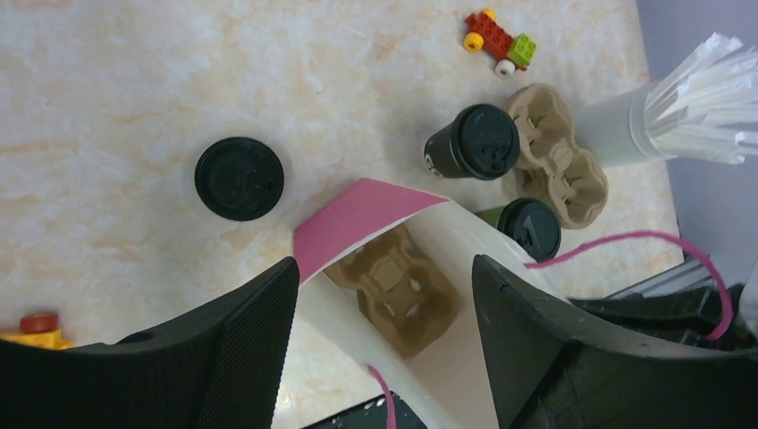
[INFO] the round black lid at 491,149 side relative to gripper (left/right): Right
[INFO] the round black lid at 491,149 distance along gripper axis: 26.2 centimetres
